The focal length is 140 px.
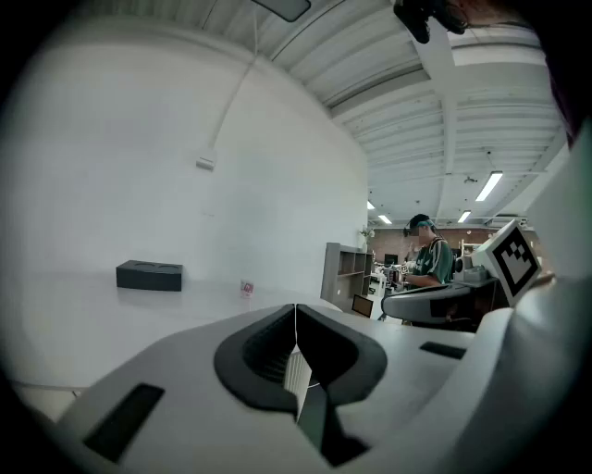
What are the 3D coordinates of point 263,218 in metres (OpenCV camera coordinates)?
(-0.188, -0.109, 0.788)

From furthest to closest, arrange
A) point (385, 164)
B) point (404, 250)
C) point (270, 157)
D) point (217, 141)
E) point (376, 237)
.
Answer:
point (376, 237) > point (404, 250) > point (385, 164) > point (270, 157) > point (217, 141)

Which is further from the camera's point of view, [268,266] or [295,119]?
[295,119]

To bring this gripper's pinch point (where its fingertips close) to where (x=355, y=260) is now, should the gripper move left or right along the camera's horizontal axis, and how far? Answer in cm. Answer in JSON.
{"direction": "right", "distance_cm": 60.3}

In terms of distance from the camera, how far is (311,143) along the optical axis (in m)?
1.06

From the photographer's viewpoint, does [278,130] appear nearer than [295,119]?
Yes

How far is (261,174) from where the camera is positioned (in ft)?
2.53

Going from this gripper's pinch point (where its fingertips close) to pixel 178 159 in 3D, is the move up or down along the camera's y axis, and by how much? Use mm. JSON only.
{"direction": "up", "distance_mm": 405}

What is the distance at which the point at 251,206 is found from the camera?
2.418 feet

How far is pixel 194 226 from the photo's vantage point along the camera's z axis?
549mm

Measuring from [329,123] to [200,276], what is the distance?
70.87 inches

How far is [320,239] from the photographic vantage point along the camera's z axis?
3.703 ft

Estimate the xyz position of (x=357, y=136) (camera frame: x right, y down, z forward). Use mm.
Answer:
(895, -1459, 1678)

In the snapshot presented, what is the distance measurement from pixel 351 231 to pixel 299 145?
104.0 cm

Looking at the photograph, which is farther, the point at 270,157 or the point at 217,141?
the point at 270,157

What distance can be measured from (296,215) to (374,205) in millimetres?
3619

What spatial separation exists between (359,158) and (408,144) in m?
0.86

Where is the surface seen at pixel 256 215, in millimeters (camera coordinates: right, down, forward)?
(-218, -121, 760)

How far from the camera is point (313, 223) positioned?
107.0 cm

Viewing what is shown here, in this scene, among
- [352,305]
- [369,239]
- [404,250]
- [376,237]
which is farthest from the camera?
[376,237]

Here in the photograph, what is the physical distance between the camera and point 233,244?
0.68m

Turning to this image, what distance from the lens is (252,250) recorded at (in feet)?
2.45

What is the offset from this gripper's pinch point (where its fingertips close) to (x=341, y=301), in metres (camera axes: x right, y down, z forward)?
(0.482, 0.634, 1.265)

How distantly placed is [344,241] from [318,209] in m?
0.50

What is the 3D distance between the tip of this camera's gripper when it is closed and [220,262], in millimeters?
645

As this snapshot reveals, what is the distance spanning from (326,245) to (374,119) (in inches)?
69.18

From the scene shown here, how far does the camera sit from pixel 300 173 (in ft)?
3.20
